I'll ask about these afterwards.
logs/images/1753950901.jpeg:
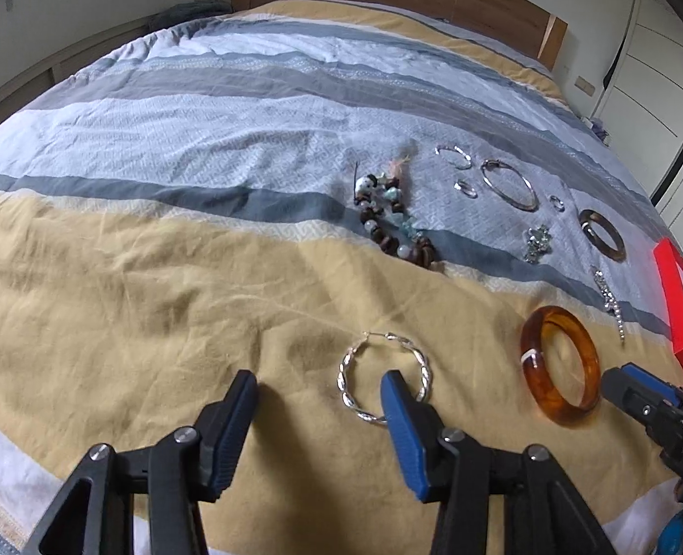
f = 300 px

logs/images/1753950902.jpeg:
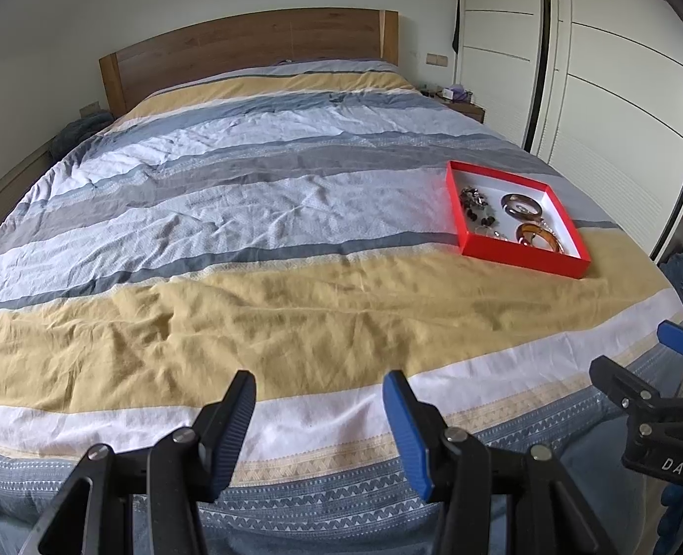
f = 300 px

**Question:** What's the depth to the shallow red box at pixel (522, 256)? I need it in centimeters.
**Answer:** The scene depth at the shallow red box at pixel (522, 256) is 34.3 cm.

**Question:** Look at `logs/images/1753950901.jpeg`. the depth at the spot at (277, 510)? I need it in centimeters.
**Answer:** The spot at (277, 510) appears at a camera distance of 8.8 cm.

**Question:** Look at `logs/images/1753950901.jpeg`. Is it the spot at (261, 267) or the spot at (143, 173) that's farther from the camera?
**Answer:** Looking at the spot at (261, 267) and the spot at (143, 173), the one further back is the spot at (143, 173).

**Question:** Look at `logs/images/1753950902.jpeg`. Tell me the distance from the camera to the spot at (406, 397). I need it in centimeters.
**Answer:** The camera sees the spot at (406, 397) at a depth of 9.6 cm.

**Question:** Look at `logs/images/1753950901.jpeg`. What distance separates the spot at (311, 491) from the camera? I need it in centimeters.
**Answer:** The z-distance from the camera to the spot at (311, 491) is 9.4 cm.

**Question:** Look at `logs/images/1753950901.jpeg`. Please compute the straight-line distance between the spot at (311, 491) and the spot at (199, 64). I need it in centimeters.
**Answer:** The estimated distance from the spot at (199, 64) to the spot at (311, 491) is 58.6 cm.

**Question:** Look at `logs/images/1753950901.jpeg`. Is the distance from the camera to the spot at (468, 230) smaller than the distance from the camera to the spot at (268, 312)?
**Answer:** no

